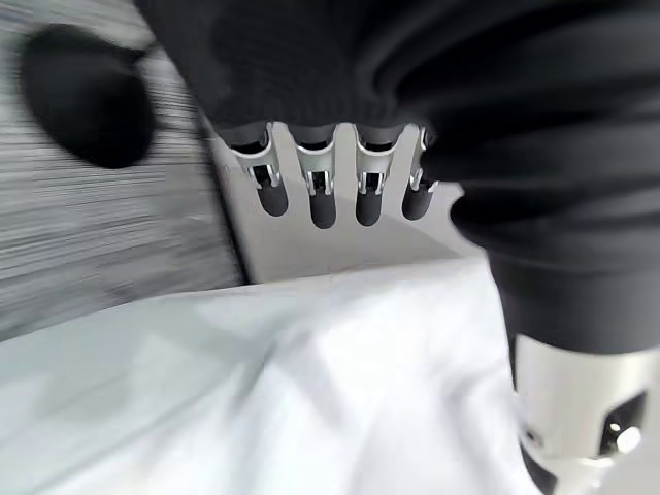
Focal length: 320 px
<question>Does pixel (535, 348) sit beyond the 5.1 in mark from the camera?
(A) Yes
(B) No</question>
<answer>(B)</answer>
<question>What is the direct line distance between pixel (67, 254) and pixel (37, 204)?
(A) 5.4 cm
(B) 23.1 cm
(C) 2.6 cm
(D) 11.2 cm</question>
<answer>(D)</answer>
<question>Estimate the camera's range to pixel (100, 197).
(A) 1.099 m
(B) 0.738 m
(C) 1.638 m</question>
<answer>(B)</answer>
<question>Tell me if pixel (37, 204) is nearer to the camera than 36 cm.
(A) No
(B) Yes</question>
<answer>(A)</answer>
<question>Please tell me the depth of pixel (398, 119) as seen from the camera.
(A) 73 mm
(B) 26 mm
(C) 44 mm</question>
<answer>(A)</answer>
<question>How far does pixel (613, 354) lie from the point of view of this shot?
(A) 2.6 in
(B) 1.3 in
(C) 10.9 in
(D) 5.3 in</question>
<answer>(A)</answer>
